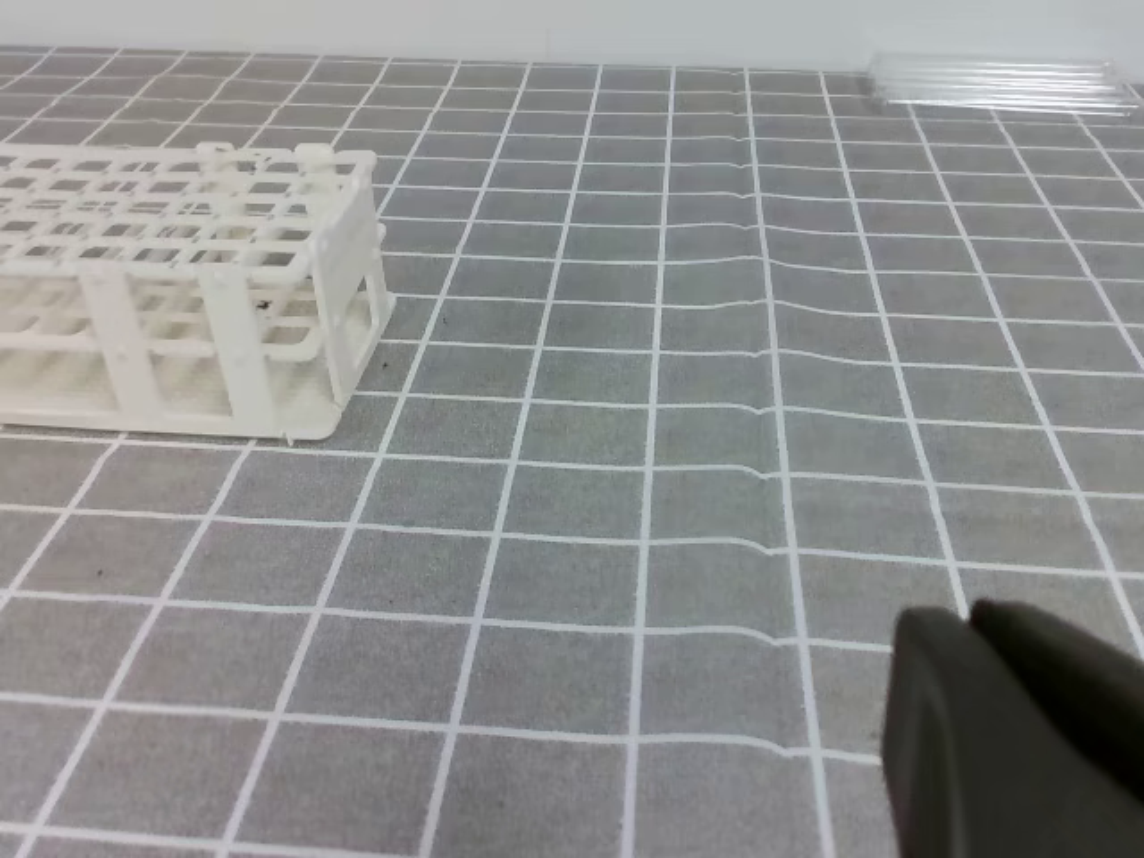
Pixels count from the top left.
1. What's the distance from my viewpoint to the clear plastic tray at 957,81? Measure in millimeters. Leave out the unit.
642
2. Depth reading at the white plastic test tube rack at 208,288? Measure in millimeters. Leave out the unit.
340
